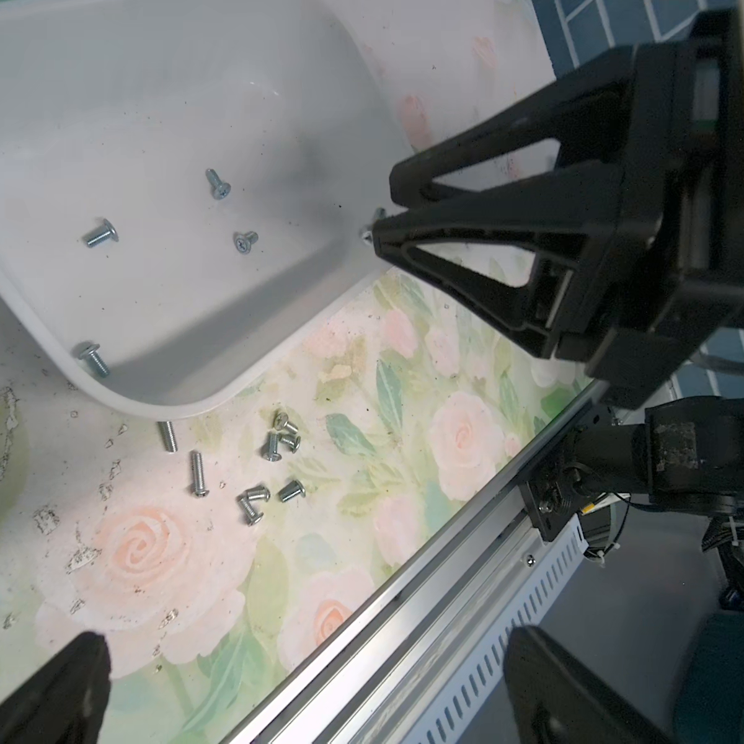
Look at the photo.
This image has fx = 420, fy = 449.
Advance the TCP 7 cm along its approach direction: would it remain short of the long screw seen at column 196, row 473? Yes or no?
Yes.
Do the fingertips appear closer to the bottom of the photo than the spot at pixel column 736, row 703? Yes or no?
No.
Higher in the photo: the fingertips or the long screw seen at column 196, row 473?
The long screw seen at column 196, row 473.
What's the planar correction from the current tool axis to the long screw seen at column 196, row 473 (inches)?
Left 2.5 in, down 2.2 in.
